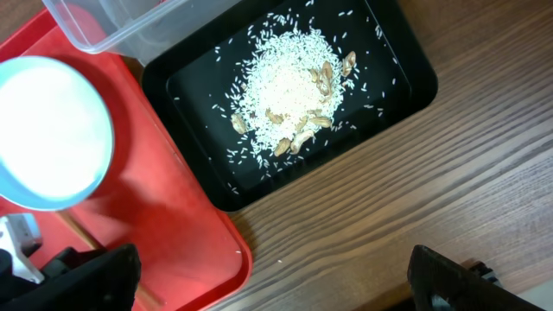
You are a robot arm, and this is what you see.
does the black tray at <187, 80> fall within 7 in of gripper tips
no
Check the distance from my fingertips to the light blue bowl at <15, 193>. Report lengths in inches.
16.8 in
